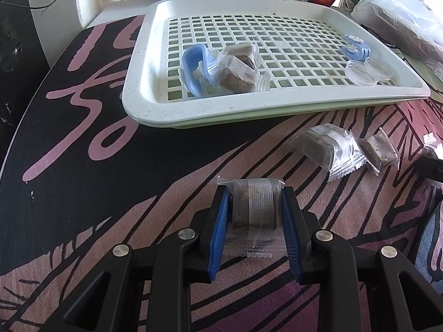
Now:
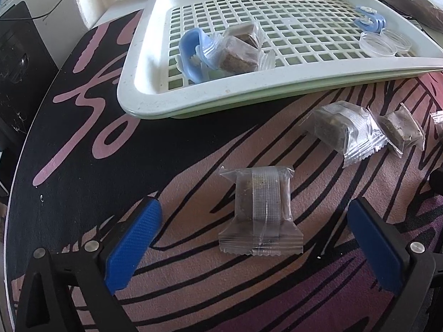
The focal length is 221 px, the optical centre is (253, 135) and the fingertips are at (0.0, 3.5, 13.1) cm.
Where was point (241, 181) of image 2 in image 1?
[238, 191]
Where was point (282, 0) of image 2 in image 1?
[275, 22]
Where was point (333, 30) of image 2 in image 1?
[321, 56]
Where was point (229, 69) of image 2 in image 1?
[228, 86]
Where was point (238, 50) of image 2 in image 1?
[238, 70]
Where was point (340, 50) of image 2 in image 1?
[327, 76]
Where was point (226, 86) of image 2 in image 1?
[229, 103]
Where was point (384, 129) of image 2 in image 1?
[363, 150]
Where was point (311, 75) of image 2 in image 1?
[303, 99]
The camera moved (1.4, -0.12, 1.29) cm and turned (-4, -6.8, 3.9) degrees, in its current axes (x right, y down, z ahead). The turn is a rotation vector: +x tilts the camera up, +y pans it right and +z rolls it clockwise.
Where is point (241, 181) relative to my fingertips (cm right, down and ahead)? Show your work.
Same point in image 1: (238, 191)
Lens distortion: small
Corrected for the turn = (238, 191) rotated by (4, 6.8, -3.9) degrees = (268, 175)
Parallax in x = 268 - 241 = 27 px
Pixels from centre = 268 - 253 = 15 px
Depth = (focal length · move right - pixels from centre · move ahead) / parallax = (221 · 1.4 - 15 · 1.29) / 27 = (309.4 - 19.35) / 27 = 290.05 / 27 = 10.7 cm
Right of the camera = (x - centre x) · depth / focal length = (241 - 253) · 10.7 / 221 = -0.6 cm
Down from the camera = (y - centre y) · depth / focal length = (181 - 135) · 10.7 / 221 = 2.2 cm
Offset = (right, down, depth) - fingertips = (-0.6, 2.2, 10.7) - (0.0, 3.5, 13.1) = (-0.6, -1.3, -2.4) cm
Between the fingers? maybe
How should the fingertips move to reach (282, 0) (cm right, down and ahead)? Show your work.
Same point in image 1: (275, 22)
Lens distortion: too large to triangulate
Depth ≈ 26.5 cm
Right of the camera ≈ 4.1 cm
Down from the camera ≈ -18.9 cm
Offset = (right, down, depth) - fingertips = (4.1, -18.9, 26.5) - (0.0, 3.5, 13.1) = (4.1, -22.4, 13.4) cm
Between the fingers? no
